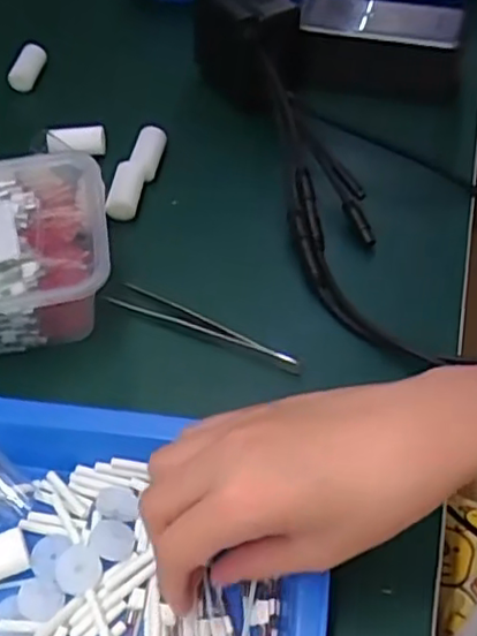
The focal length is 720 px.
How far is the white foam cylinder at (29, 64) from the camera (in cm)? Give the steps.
Endpoints: (39, 44), (15, 91)
Real span ≈ 4.3 cm
Span in pixels = sqrt((39 - 15)^2 + (91 - 44)^2) = 53 px
Depth = focal length * real span / span in pixels = 720 * 4.3 / 53 = 58.4 cm
